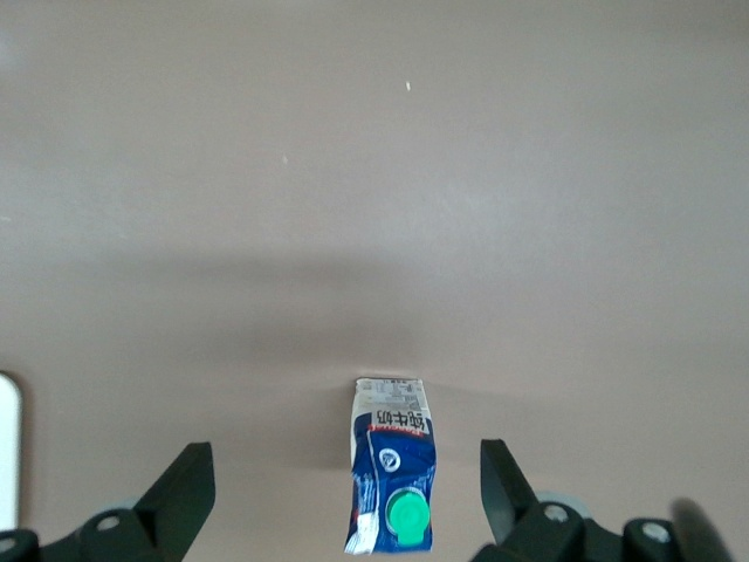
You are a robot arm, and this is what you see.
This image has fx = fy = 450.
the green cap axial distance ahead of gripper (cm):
15.2
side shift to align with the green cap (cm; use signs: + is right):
3.3
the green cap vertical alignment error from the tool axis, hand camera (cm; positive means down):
12.2
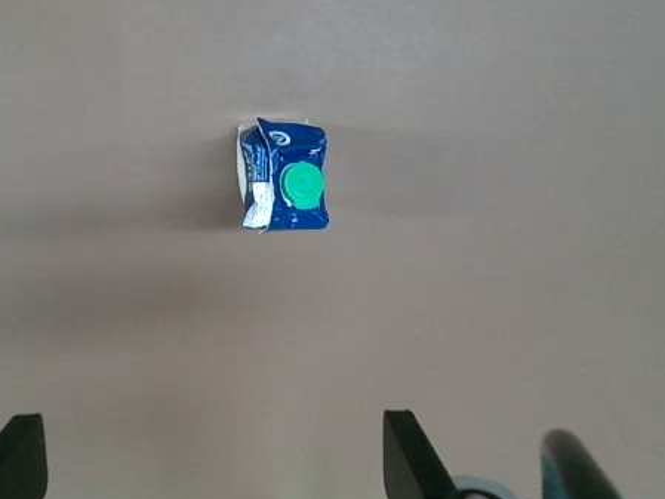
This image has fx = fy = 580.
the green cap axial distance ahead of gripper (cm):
26.8
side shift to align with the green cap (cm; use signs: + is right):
5.0
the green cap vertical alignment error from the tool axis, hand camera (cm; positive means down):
-5.2
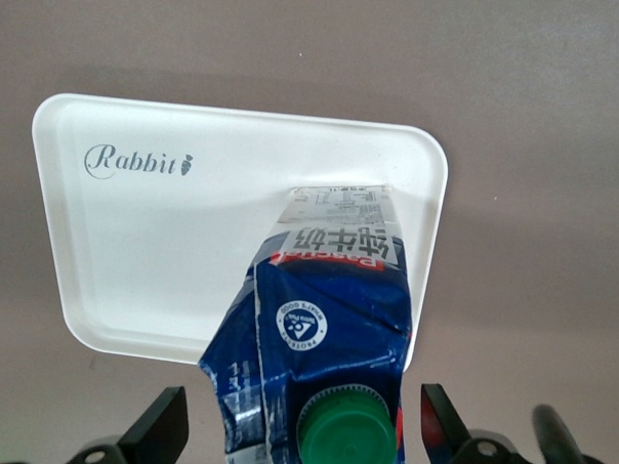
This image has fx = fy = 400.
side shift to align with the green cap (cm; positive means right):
1.5
